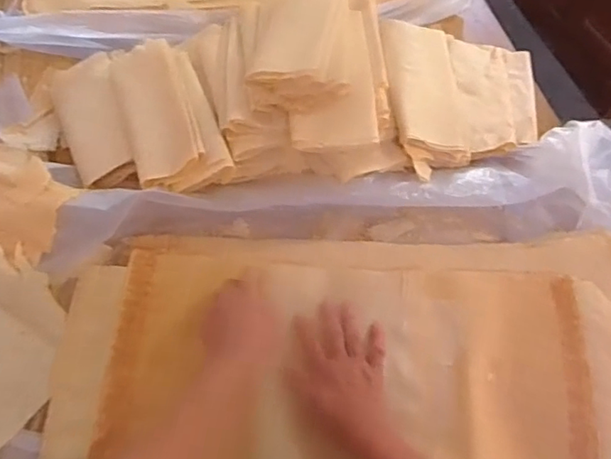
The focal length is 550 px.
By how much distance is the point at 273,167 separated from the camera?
30.19 inches

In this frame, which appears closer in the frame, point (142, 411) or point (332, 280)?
point (142, 411)

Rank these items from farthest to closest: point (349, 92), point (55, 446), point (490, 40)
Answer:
point (490, 40)
point (349, 92)
point (55, 446)

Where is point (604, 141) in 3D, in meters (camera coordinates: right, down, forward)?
(0.440, -0.129, 0.781)

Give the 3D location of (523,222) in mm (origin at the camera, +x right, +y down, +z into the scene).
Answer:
(335, -14, 836)

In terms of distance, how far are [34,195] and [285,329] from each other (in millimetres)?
361

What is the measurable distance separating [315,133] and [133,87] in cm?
31.0

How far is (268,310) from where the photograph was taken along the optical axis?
2.304 feet

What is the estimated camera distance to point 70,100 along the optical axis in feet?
2.863

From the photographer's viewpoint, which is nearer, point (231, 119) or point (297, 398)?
point (297, 398)

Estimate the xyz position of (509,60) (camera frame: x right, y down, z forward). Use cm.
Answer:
(38.4, -31.8, 99.5)

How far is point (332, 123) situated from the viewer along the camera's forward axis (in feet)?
2.329

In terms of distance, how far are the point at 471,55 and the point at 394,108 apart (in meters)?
0.263

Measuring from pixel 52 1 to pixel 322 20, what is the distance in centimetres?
56.4

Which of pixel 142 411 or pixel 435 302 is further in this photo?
pixel 435 302

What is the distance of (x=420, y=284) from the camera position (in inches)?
30.64

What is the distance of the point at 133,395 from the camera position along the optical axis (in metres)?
0.673

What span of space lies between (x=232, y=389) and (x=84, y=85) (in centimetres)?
54.1

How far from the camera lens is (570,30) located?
1.666 m

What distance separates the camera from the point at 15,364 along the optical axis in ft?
2.200

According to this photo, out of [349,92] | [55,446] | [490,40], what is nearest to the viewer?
[55,446]

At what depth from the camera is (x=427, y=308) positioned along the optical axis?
2.492 ft

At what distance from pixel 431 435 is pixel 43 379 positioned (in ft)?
1.493
